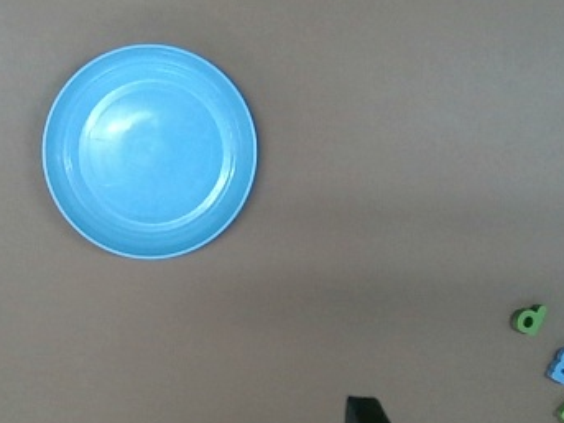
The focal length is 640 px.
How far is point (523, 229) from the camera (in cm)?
64.4
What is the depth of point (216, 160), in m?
0.618
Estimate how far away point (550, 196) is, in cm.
64.2
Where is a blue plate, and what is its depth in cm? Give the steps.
Pixel: (150, 153)
Edge pixels: (41, 152), (257, 152)
Span in pixels = 257 - 41 = 216 px
Physical span ≈ 20.1 cm
Depth = focal length × physical span / span in pixels = 640 × 20.1 / 216 = 59.6 cm
